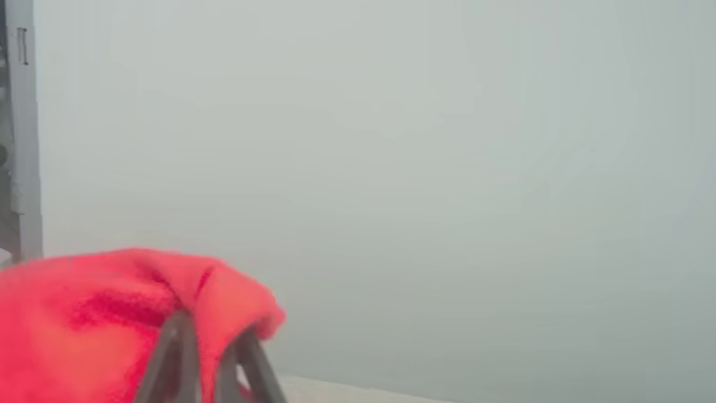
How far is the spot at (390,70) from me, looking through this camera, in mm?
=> 583
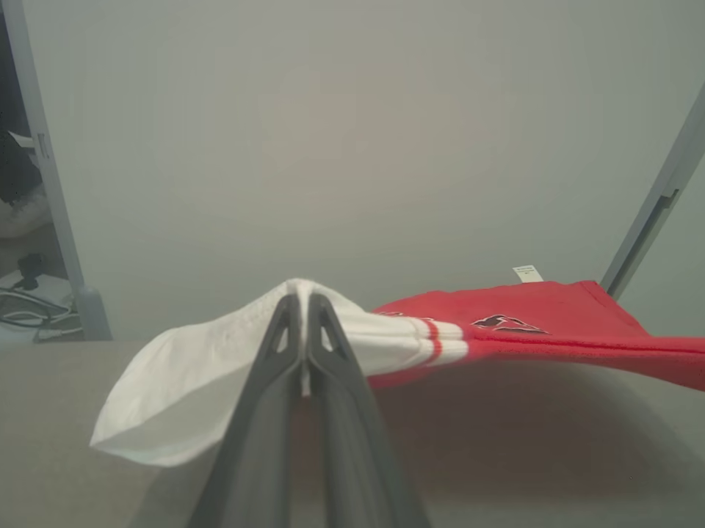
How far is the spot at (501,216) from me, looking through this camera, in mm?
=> 652
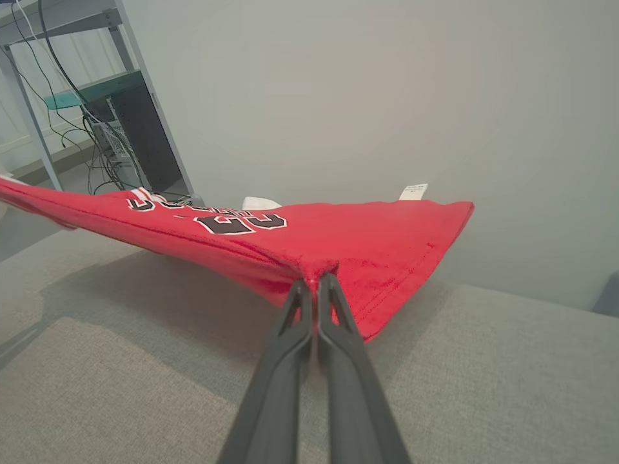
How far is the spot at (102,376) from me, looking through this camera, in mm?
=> 268
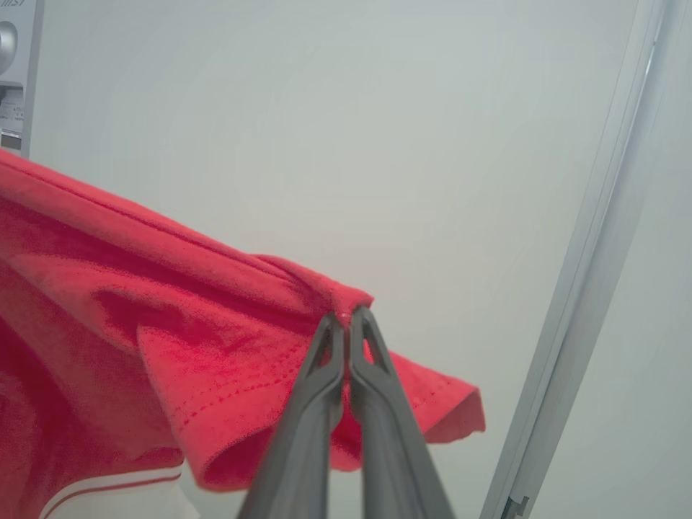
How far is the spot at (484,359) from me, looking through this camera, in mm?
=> 370
